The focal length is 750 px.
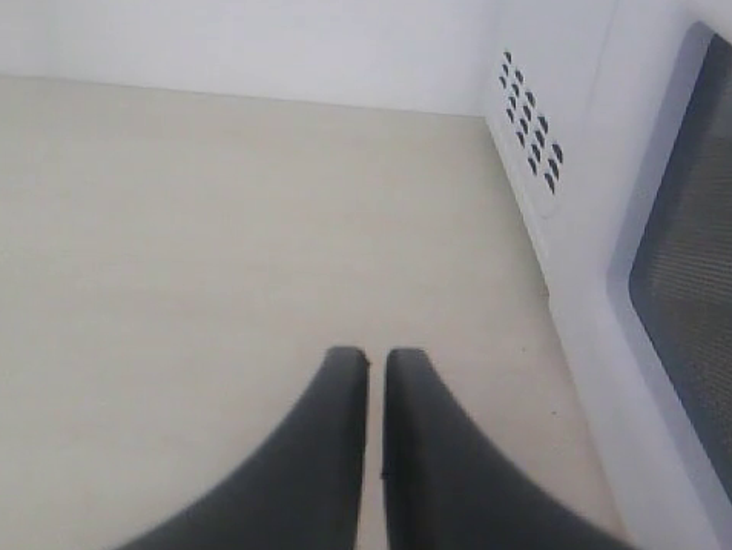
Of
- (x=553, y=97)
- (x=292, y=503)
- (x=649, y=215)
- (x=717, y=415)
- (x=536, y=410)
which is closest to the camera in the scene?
(x=292, y=503)

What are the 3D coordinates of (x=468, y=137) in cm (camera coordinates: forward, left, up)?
(63.5, -8.8, 11.7)

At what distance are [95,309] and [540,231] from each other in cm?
25.8

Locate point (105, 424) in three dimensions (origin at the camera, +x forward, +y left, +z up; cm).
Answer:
(35.4, 11.8, -6.7)

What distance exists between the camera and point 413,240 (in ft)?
1.635

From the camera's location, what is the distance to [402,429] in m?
0.092

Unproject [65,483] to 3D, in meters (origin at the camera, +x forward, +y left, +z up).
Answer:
(0.328, 0.125, -0.086)

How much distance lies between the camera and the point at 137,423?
35.7 cm

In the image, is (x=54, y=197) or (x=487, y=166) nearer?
(x=54, y=197)

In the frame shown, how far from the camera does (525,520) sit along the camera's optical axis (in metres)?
0.071

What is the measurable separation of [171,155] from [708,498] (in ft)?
1.421

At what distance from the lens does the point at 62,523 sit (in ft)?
1.027

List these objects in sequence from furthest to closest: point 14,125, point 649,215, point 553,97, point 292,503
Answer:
point 14,125, point 553,97, point 649,215, point 292,503

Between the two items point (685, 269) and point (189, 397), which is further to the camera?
point (189, 397)

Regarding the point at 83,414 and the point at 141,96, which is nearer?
the point at 83,414

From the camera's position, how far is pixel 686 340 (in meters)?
0.293

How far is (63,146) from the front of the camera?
56.2 centimetres

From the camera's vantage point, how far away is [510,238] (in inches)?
20.03

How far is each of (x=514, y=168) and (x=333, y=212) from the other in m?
0.130

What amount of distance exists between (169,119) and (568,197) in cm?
35.3

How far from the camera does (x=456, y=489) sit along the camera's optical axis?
0.077 m

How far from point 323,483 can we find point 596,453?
12.13 inches

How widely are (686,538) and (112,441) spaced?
23.8 centimetres
